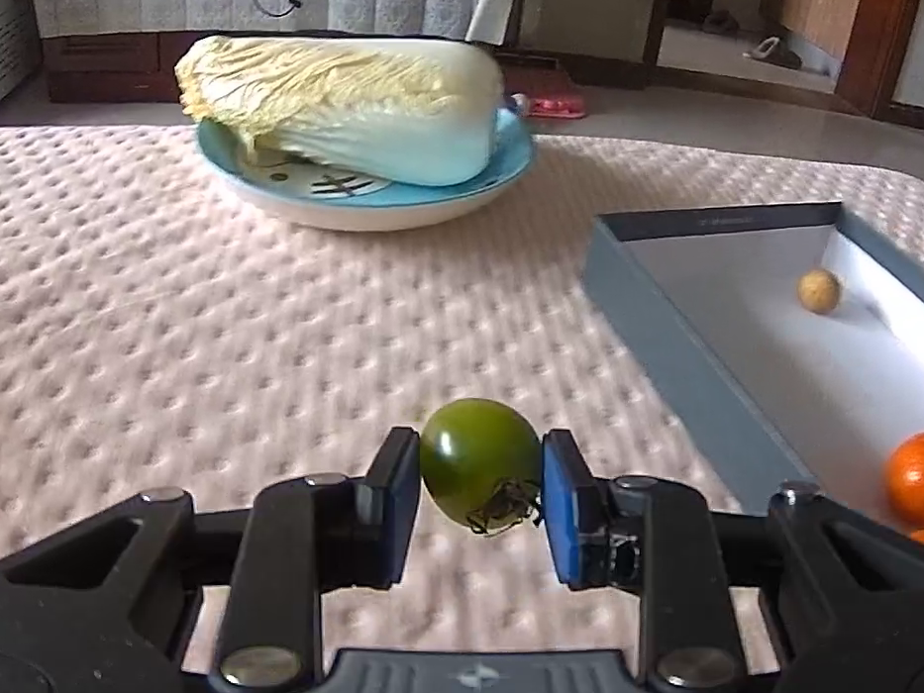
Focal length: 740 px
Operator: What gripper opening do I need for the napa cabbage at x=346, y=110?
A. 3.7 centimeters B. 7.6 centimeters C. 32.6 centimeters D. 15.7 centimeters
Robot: B. 7.6 centimeters
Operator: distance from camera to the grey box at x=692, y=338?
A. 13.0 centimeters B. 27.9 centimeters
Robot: B. 27.9 centimeters
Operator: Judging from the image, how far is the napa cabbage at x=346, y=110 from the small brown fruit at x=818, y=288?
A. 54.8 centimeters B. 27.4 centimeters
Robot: B. 27.4 centimeters
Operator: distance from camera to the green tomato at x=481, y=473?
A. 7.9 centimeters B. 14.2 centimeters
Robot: B. 14.2 centimeters
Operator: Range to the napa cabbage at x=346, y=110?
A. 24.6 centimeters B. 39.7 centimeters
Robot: B. 39.7 centimeters
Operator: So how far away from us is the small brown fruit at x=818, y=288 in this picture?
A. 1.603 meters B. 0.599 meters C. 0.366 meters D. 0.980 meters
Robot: C. 0.366 meters
